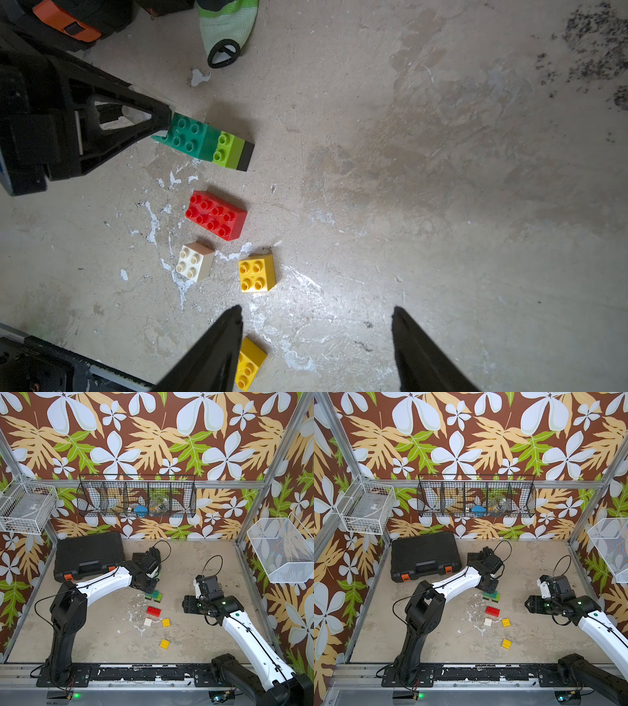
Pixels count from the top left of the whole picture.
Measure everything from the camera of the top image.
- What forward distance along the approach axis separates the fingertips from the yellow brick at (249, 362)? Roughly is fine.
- Approximately 0.07 meters
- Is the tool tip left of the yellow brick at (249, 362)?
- No
